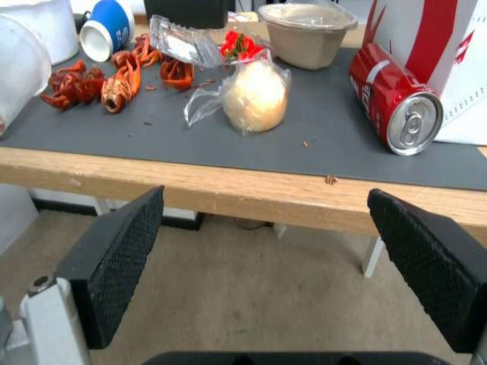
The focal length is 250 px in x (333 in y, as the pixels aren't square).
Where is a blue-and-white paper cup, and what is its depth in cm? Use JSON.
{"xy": [109, 29], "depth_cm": 50.4}
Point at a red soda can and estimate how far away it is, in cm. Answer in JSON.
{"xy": [403, 109], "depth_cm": 24.9}
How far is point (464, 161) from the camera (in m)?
0.260
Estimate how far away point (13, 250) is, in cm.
123.0
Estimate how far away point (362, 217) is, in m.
0.218
